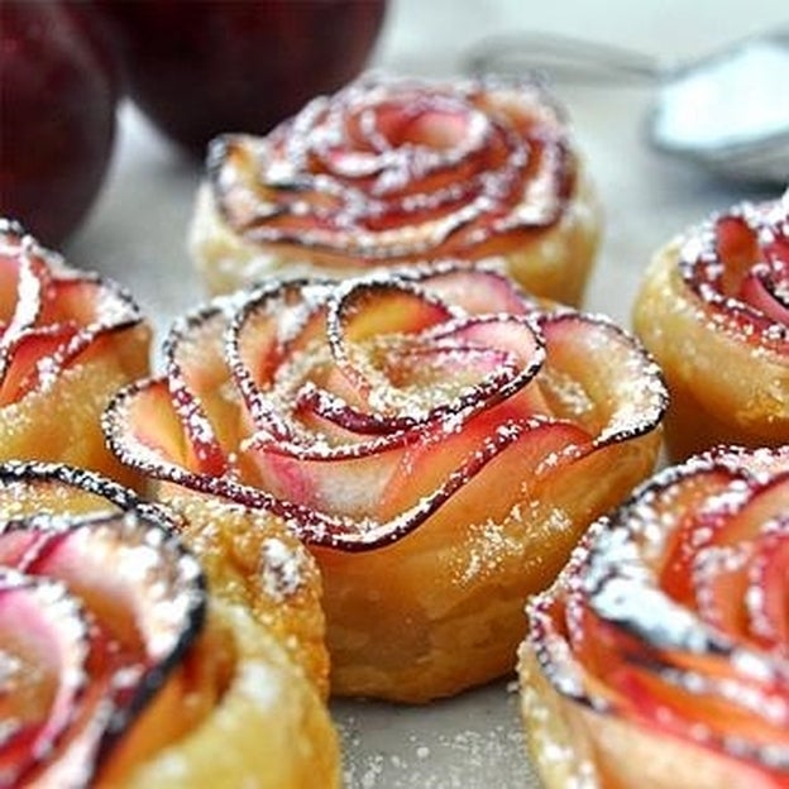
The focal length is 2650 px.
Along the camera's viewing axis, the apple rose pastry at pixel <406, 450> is 35.9 cm out.
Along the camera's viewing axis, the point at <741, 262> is 39.5 cm out.
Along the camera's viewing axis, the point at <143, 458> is 36.5 cm out.
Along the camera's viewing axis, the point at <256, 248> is 42.4 cm out.
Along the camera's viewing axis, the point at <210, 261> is 43.1 cm out.
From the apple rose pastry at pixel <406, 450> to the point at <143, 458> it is 3.7 cm.
